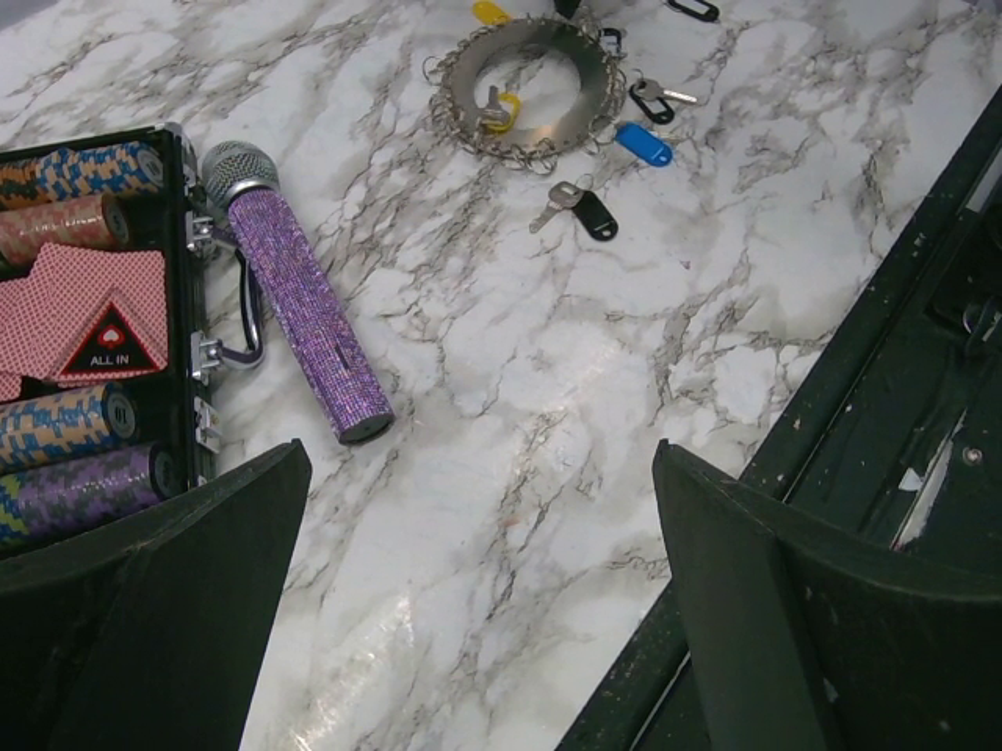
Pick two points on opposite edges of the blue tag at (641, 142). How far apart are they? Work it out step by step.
Real span ≈ 4.8 cm
Opposite edges: (621, 128), (669, 162)
Span in pixels = √((669 - 621)² + (162 - 128)²) = 59 px
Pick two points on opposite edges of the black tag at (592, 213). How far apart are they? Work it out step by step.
Real span ≈ 3.9 cm
Opposite edges: (581, 198), (611, 239)
Span in pixels = √((611 - 581)² + (239 - 198)²) = 51 px
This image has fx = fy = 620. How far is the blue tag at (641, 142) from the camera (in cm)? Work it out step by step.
Distance from the camera = focal length × real span / span in pixels = 620 × 4.8 / 59 = 50.4 cm
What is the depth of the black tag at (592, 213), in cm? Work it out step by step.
Distance from the camera = focal length × real span / span in pixels = 620 × 3.9 / 51 = 47.4 cm
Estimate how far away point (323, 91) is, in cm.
50.4
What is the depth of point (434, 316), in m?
0.415
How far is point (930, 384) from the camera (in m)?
0.396
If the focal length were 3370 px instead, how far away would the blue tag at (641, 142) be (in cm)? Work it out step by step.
Distance from the camera = focal length × real span / span in pixels = 3370 × 4.8 / 59 = 274.2 cm
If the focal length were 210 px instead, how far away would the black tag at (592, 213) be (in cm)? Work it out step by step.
Distance from the camera = focal length × real span / span in pixels = 210 × 3.9 / 51 = 16.1 cm
